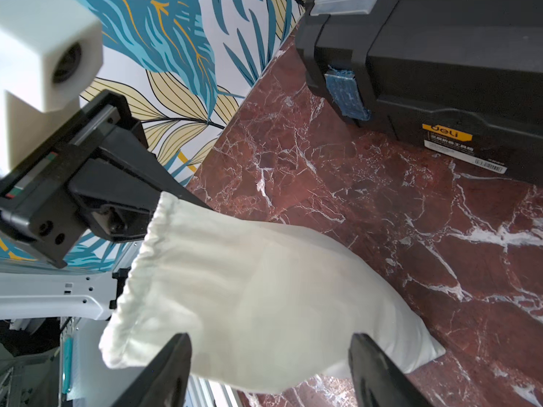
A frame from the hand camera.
**Question:** Is the black toolbox seen at x=488, y=75 rightward of where the gripper currently is? Write 1 for yes and 0 for no.
**Answer:** 1

**Question:** how far do I still have to push forward to be even with the black toolbox seen at x=488, y=75
Round it. Tell me briefly.
**Answer:** About 14 cm.

**Question:** Say whether I should move up or down, in my camera's view, to point at the black toolbox seen at x=488, y=75. Tell me briefly.
**Answer:** Up, as the camera sees it.

